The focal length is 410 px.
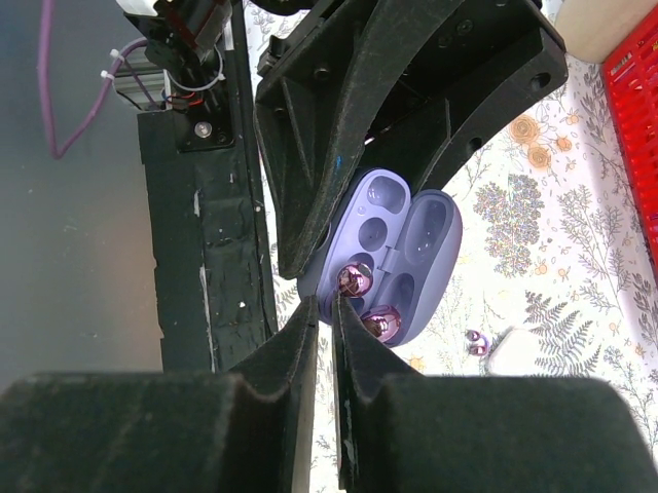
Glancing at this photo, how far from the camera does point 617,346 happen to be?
1.579 feet

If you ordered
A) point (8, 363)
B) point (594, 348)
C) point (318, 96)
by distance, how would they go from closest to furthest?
point (318, 96) < point (8, 363) < point (594, 348)

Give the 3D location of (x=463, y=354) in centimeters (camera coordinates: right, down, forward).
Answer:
(15.6, 12.1, 46.9)

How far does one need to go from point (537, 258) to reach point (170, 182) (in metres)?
0.451

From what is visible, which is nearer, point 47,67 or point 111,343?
point 111,343

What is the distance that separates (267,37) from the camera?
50.7 cm

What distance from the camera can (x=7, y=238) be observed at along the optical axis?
45.7 cm

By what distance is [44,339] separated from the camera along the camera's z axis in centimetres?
44.6

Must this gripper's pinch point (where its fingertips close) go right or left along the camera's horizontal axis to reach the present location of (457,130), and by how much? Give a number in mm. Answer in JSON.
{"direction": "right", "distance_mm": 51}

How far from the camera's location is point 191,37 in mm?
370

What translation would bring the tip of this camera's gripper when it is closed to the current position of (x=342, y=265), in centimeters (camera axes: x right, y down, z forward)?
(0.6, -1.4, 0.3)

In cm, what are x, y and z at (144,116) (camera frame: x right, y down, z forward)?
(-22.3, -16.2, 48.4)

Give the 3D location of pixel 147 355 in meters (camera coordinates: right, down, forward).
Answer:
(-0.204, 0.118, 0.450)

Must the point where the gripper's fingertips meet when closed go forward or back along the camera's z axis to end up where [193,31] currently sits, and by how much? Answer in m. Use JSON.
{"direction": "forward", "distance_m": 0.219}

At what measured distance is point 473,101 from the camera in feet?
0.503

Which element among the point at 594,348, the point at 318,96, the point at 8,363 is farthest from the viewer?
the point at 594,348

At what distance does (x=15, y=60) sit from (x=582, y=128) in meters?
0.710

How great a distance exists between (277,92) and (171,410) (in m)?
0.153

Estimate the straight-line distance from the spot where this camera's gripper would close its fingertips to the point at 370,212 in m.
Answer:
0.038

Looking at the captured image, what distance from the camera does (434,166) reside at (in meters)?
0.162

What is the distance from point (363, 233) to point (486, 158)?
0.408 meters

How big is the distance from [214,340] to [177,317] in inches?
1.93

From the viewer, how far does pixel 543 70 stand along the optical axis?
0.142m

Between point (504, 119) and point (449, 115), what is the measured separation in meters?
0.021

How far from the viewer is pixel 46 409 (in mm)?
33

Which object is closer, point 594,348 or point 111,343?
point 111,343
